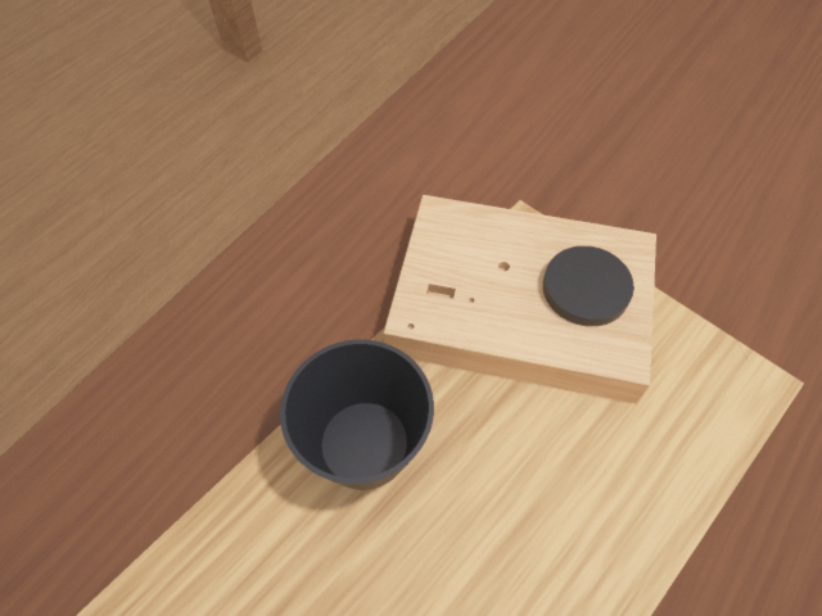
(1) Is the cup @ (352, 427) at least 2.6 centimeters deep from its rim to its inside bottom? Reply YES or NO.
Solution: YES
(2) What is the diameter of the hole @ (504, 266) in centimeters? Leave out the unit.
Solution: 0.7
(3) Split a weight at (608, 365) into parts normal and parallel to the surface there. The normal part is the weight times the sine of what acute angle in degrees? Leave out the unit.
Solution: 90
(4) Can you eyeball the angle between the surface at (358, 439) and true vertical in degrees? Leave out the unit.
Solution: 90
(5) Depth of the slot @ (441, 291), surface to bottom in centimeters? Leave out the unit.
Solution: 1.0
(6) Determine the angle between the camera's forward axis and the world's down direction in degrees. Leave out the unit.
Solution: 31
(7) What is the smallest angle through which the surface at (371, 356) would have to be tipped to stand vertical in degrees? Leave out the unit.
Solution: 13
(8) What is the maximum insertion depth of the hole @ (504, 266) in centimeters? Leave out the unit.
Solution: 0.7
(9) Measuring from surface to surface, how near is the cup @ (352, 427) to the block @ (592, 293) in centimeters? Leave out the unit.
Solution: 2.7
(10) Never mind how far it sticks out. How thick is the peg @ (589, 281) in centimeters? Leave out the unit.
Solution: 5.5
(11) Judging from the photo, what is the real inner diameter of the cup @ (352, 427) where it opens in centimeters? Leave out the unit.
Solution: 7.5
